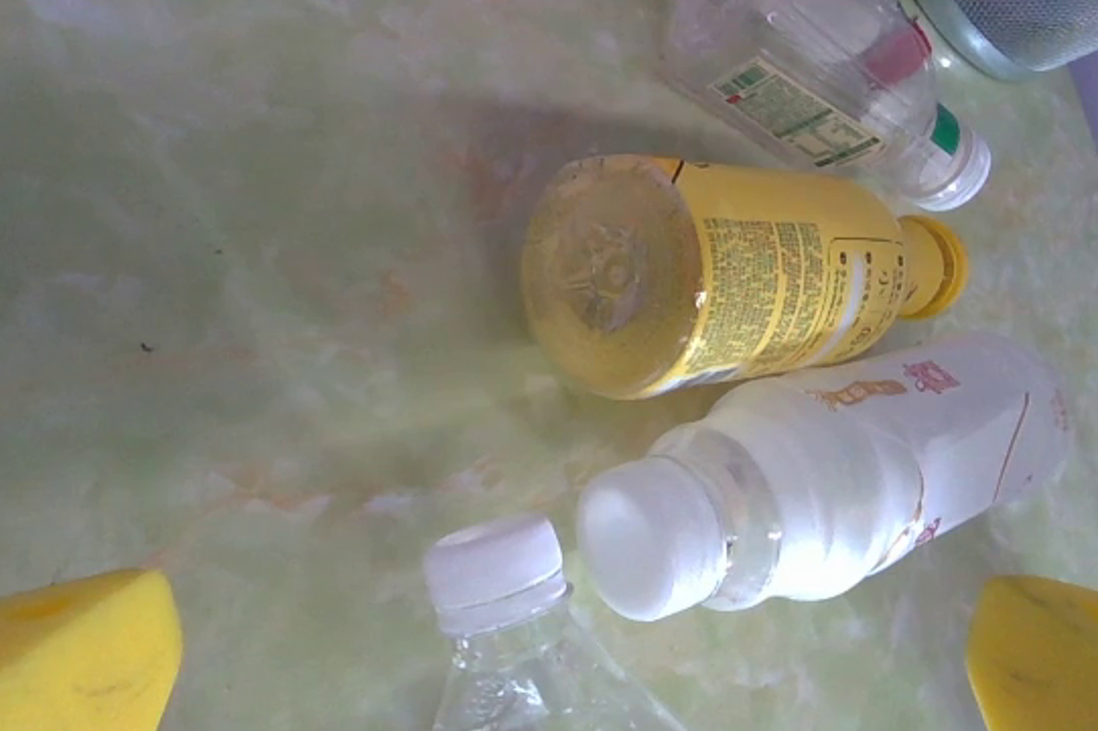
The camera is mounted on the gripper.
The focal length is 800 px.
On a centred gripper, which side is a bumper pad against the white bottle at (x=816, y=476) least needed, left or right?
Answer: left
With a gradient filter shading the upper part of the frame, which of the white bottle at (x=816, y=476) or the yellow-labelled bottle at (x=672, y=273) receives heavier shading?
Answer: the yellow-labelled bottle
